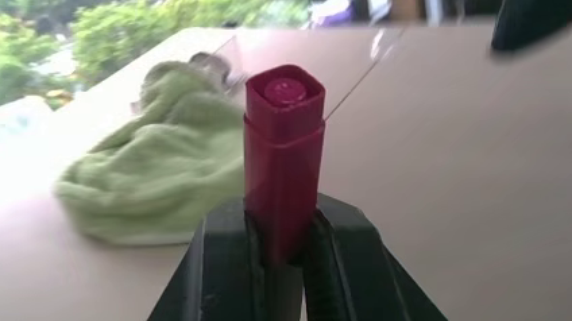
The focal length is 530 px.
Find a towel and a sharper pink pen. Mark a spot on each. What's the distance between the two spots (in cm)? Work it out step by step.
Towel: at (161, 158), depth ~ 41.7 cm
Sharper pink pen: at (283, 143), depth ~ 7.7 cm
Gap in the image plane ~ 5.7 cm
Depth gap = 41.7 - 7.7 = 34.0 cm
Distance = sqrt(gap in the image plane**2 + depth gap**2) = sqrt(5.7**2 + 34.0**2) = 34.5 cm
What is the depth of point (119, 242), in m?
0.41
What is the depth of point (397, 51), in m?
0.56
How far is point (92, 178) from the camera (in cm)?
43.3
